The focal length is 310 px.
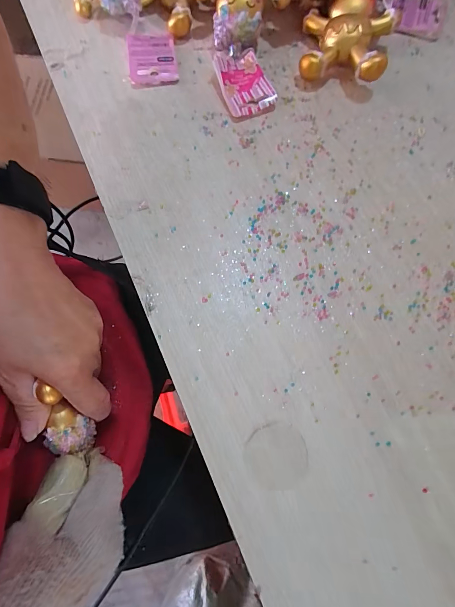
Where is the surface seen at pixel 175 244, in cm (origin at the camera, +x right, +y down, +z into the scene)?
(-4.5, -4.9, 25.9)

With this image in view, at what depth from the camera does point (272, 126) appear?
0.30 metres

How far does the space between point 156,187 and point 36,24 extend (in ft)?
0.78

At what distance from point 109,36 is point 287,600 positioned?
0.51 meters

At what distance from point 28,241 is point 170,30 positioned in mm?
279

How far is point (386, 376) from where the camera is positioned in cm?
23.8

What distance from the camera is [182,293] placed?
247 millimetres

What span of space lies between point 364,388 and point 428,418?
0.160ft

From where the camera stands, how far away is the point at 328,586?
0.20 m

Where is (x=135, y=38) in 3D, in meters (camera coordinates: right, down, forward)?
(-0.093, -0.268, 0.314)

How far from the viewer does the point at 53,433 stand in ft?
0.66

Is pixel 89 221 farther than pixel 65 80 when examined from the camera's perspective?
Yes

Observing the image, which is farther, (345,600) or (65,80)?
(65,80)

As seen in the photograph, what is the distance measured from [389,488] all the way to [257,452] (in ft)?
0.31

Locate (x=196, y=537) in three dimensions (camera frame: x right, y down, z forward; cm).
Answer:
(-4.1, 30.8, 39.8)

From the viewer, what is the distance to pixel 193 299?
0.808ft

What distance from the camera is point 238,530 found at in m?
0.20

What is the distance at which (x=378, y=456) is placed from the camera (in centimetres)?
22.2

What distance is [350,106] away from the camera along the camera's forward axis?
0.31 meters

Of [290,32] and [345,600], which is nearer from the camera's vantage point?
[345,600]

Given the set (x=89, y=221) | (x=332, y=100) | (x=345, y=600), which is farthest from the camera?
(x=89, y=221)

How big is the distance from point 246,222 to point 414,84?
0.761 ft

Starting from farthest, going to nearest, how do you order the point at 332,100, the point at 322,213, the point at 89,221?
the point at 89,221
the point at 332,100
the point at 322,213
